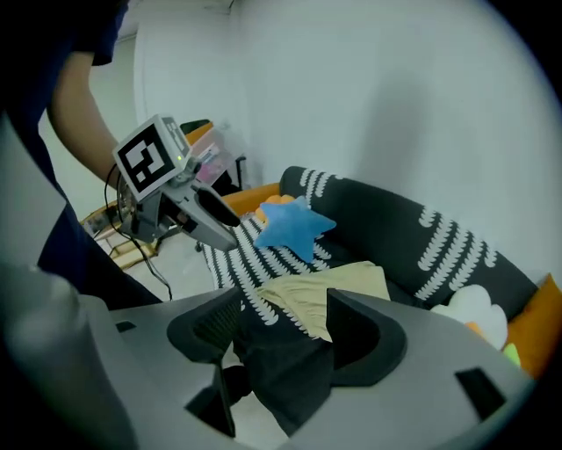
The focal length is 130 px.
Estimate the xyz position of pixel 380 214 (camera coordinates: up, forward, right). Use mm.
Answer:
(35, 417, 359)

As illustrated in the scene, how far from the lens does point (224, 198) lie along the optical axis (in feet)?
2.426

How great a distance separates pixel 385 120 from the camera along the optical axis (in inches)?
12.78

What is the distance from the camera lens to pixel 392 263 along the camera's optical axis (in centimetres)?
38.6

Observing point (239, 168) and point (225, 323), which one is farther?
point (239, 168)

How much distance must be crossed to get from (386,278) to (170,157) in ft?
2.109

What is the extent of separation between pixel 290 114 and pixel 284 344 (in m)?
1.094

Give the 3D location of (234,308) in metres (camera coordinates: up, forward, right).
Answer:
(-0.058, 0.080, -0.033)

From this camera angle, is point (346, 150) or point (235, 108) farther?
point (235, 108)

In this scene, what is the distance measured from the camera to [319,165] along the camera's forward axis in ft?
2.226

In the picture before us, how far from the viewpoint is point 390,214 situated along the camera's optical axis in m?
0.389

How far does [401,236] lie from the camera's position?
0.357 meters

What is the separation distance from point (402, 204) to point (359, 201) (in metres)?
0.163

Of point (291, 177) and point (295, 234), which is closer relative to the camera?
point (295, 234)

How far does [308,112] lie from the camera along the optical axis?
58.9 centimetres

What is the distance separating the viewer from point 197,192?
174 mm

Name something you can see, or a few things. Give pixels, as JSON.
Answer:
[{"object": "shorts", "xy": [329, 286]}]

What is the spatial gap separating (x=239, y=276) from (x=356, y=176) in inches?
24.86
